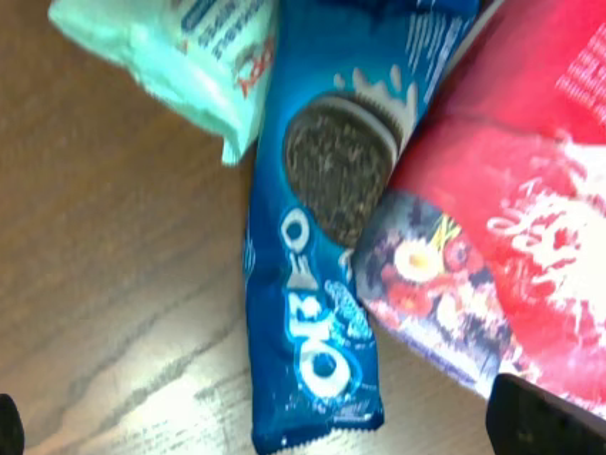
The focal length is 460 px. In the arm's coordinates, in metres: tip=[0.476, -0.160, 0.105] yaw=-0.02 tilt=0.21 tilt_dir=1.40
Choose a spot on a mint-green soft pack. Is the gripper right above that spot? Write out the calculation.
Mint-green soft pack: at (193, 44)
Going straight down, the gripper lands at: (234, 278)
Error right in the picture ≈ -0.014 m
Error up in the picture ≈ 0.089 m
Picture right, in the arm's axes = (cos(yaw), sin(yaw)) = (cos(-0.02), sin(-0.02)) = (1.000, -0.020)
Picture up, in the arm's axes = (-sin(yaw), cos(yaw)) = (0.020, 1.000)
Move = error right × picture right + error up × picture up = -0.014 × (1.000, -0.020) + 0.089 × (0.020, 1.000) = (-0.012, 0.089) m
Goal = tip + move = (0.476, -0.160) + (-0.012, 0.089) = (0.464, -0.071) m
Length of the move = √((-0.012)² + 0.089²) = 0.090 m
Lined up (within 0.02 m)? 0.090 ≥ 0.02, so no
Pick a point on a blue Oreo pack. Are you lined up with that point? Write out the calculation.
Blue Oreo pack: at (364, 54)
Going straight down, the gripper lands at: (234, 278)
Error right in the picture ≈ 0.038 m
Error up in the picture ≈ 0.083 m
Picture right, in the arm's axes = (cos(yaw), sin(yaw)) = (cos(-0.02), sin(-0.02)) = (1.000, -0.020)
Picture up, in the arm's axes = (-sin(yaw), cos(yaw)) = (0.020, 1.000)
Move = error right × picture right + error up × picture up = 0.038 × (1.000, -0.020) + 0.083 × (0.020, 1.000) = (0.040, 0.082) m
Goal = tip + move = (0.476, -0.160) + (0.040, 0.082) = (0.516, -0.078) m
Length of the move = √(0.040² + 0.082²) = 0.091 m
Lined up (within 0.02 m)? 0.091 ≥ 0.02, so no
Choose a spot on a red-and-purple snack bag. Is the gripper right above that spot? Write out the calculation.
Red-and-purple snack bag: at (528, 258)
Going straight down, the gripper lands at: (234, 278)
Error right in the picture ≈ 0.091 m
Error up in the picture ≈ 0.023 m
Picture right, in the arm's axes = (cos(yaw), sin(yaw)) = (cos(-0.02), sin(-0.02)) = (1.000, -0.020)
Picture up, in the arm's axes = (-sin(yaw), cos(yaw)) = (0.020, 1.000)
Move = error right × picture right + error up × picture up = 0.091 × (1.000, -0.020) + 0.023 × (0.020, 1.000) = (0.091, 0.021) m
Goal = tip + move = (0.476, -0.160) + (0.091, 0.021) = (0.567, -0.139) m
Length of the move = √(0.091² + 0.021²) = 0.093 m
Lined up (within 0.02 m)? 0.093 ≥ 0.02, so no
